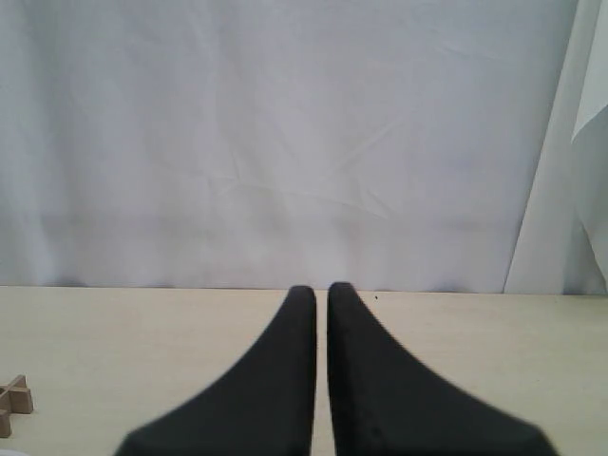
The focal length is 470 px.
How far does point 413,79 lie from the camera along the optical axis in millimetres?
640

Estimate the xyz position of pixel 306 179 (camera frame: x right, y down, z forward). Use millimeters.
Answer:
(5, -45, 689)

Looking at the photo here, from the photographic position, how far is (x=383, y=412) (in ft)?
0.199

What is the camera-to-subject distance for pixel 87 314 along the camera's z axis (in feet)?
2.163

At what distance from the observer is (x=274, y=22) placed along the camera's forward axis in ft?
2.003

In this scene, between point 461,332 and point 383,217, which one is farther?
point 383,217

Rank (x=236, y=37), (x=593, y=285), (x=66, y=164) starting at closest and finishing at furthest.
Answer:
(x=236, y=37) → (x=66, y=164) → (x=593, y=285)

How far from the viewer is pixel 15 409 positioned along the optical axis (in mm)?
461

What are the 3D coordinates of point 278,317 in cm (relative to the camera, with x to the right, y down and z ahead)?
(-0.5, 2.2, 9.7)

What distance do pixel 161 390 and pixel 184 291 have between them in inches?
9.79

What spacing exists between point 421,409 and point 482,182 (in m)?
0.683

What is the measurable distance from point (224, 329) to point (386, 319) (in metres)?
0.226

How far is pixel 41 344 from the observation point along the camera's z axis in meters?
0.584

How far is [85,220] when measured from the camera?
0.710m

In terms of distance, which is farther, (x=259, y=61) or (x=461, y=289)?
(x=461, y=289)

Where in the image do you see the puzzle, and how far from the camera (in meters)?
(13,400), 0.457 meters

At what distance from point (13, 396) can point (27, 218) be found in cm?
33.1

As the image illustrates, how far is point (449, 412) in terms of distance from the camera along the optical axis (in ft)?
0.199
